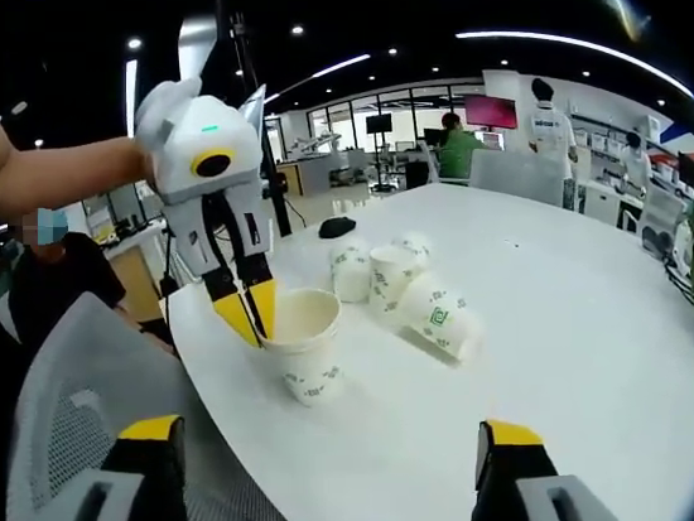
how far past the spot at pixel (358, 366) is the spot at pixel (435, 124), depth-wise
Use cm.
424
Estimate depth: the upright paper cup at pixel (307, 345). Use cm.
19
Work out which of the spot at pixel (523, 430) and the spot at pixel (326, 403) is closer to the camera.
spot at pixel (523, 430)
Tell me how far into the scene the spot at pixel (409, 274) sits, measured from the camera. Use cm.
30
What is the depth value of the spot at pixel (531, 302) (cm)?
33
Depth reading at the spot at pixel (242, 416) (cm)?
22
